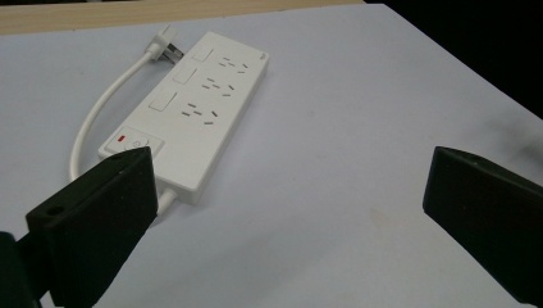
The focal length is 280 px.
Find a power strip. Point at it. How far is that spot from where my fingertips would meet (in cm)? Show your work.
Where the fingertips would meet: at (296, 159), depth ≈ 11.2 cm
Power strip: at (182, 123), depth ≈ 25.4 cm
Forward = object depth − fingertip depth = 25.4 − 11.2 = 14.2 cm
Right of the fingertips ≈ -9.1 cm
Down from the fingertips ≈ -3.0 cm
Total distance = √(forward² + right² + down²) = √(14.2² + (-9.1)² + (-3.0)²) = 17.1 cm
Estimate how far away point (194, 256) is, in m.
0.211
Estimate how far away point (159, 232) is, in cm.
21.5
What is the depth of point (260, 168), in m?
0.274
